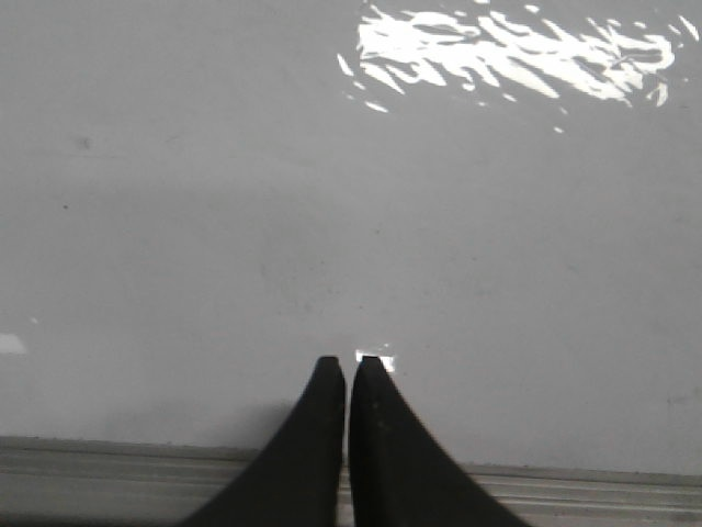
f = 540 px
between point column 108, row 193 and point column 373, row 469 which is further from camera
Point column 108, row 193 sits farther back.

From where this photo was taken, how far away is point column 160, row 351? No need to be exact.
Approximately 0.16m.

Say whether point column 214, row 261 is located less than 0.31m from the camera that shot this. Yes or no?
yes

